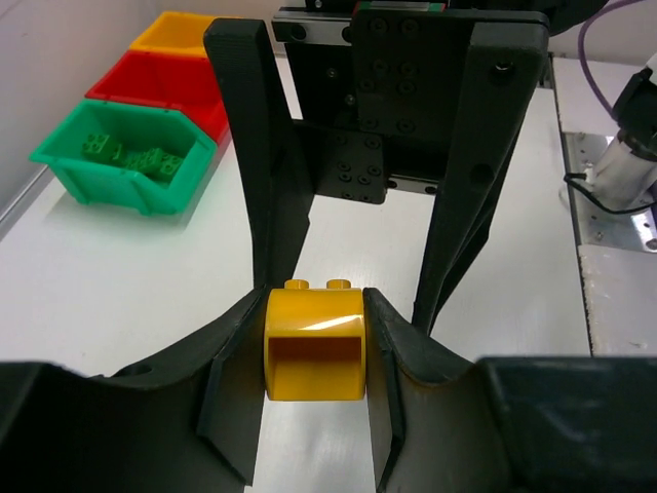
Is the green bin located at (72, 169) less than 1 metre from the camera?
Yes
Are the camera and point (221, 302) separated by more than 0.2 metres?
Yes
From where the camera stands, is point (338, 412) or point (528, 230) closer?
Point (338, 412)
